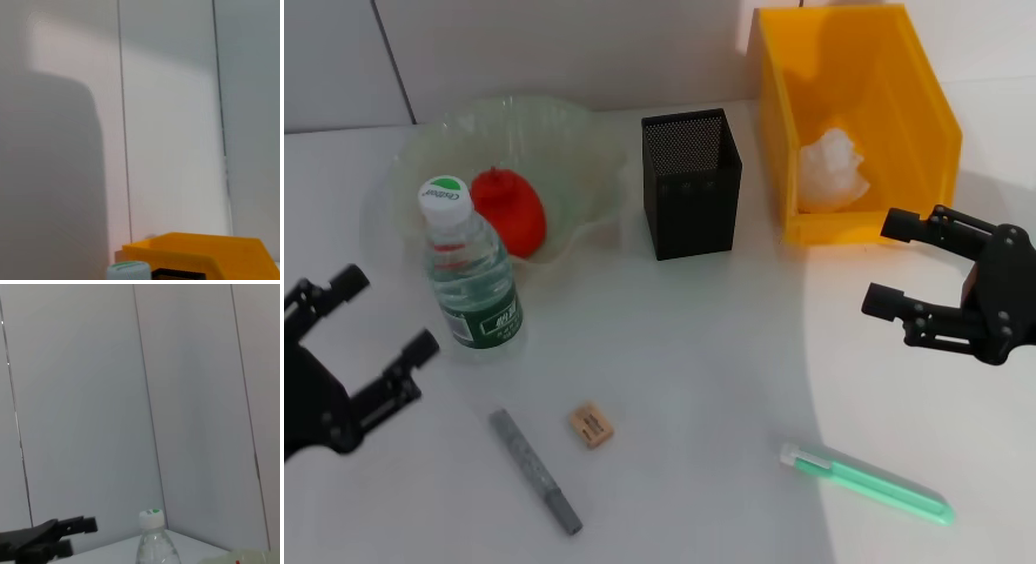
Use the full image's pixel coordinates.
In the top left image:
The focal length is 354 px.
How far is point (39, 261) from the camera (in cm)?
49.9
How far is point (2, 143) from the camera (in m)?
0.476
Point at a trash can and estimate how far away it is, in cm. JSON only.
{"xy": [201, 248], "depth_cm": 66.1}
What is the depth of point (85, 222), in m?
0.563
